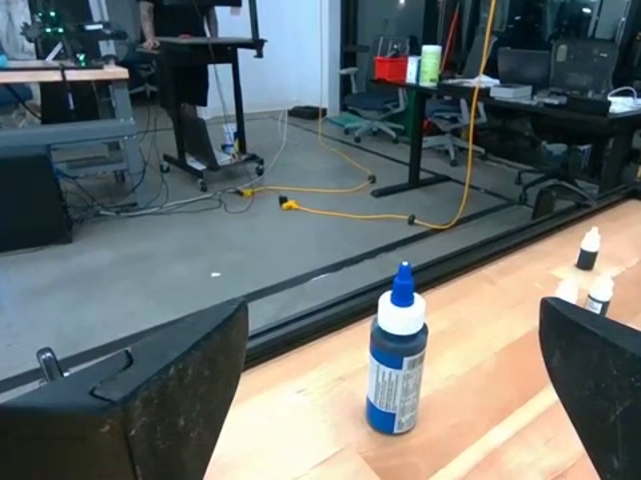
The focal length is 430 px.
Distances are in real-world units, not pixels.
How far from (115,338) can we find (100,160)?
1524 mm

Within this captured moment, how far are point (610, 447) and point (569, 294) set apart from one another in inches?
15.27

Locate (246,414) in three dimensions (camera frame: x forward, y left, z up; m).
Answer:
(0.296, 0.050, -0.118)

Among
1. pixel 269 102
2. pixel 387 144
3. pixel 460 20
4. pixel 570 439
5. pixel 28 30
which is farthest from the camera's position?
pixel 269 102

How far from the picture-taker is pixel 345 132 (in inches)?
176.76

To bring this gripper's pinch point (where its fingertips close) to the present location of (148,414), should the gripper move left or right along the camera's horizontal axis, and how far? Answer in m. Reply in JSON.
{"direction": "left", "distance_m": 0.045}

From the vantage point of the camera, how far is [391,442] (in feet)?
0.89

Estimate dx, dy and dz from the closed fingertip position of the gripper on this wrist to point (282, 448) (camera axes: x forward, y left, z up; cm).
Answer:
(16.3, 4.3, -11.0)

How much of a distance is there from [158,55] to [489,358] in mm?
3026

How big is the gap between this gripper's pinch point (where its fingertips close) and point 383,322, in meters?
0.14

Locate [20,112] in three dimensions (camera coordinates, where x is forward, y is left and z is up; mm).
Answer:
(2555, 1671, 714)

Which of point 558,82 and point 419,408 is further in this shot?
point 558,82

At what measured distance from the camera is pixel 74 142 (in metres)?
2.26

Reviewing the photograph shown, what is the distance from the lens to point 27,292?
191.7 centimetres

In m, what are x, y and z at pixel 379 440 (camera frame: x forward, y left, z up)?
(0.274, -0.039, -0.129)

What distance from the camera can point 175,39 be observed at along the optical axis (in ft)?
8.99

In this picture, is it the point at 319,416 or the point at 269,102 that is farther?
the point at 269,102

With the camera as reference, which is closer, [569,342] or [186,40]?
[569,342]

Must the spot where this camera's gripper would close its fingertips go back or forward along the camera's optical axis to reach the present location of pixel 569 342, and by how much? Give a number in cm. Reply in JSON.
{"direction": "back", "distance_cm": 2.1}

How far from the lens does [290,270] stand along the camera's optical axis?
2.05 metres

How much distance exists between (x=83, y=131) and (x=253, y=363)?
2311 mm

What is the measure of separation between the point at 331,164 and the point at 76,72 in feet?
6.46

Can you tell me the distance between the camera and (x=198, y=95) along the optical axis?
3.04 metres

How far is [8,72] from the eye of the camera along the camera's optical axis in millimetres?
1886

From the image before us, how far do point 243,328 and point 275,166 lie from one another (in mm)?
3421

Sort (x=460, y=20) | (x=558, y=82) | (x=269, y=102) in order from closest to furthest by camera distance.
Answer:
(x=558, y=82) → (x=460, y=20) → (x=269, y=102)

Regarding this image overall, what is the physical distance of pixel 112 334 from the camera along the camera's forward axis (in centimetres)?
165.4
